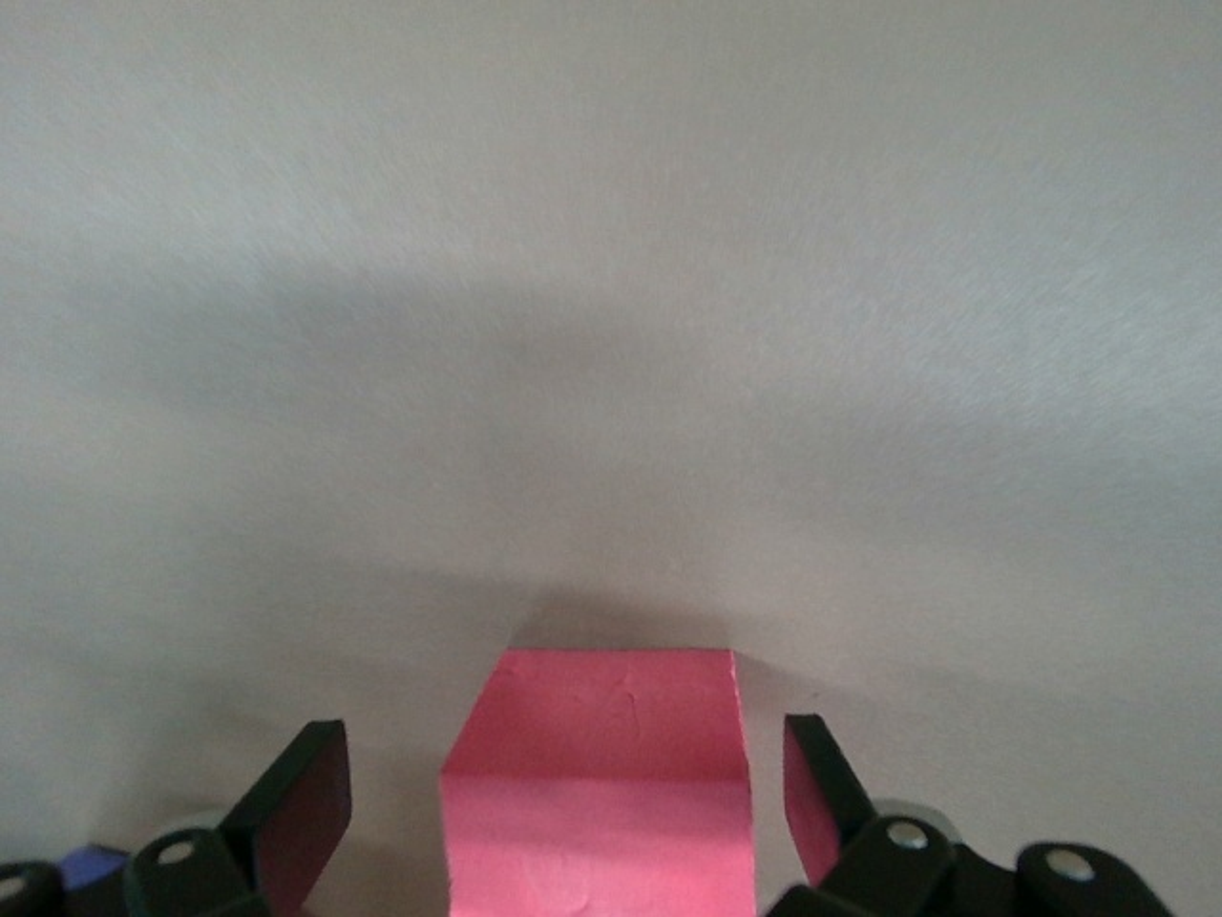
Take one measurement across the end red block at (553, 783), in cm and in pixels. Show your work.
Actual size: about 5.6 cm
Endpoints: (442, 783), (751, 783)
Size in pixels = 751 - 442 = 309 px
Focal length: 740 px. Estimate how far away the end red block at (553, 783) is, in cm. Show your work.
Depth = focal length * actual size / size in pixels = 740 * 5.6 / 309 = 13.4 cm
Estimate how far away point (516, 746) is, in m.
0.145
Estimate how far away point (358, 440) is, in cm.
19.4
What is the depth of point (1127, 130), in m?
0.167
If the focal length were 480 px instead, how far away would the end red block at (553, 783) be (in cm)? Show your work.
Depth = focal length * actual size / size in pixels = 480 * 5.6 / 309 = 8.7 cm
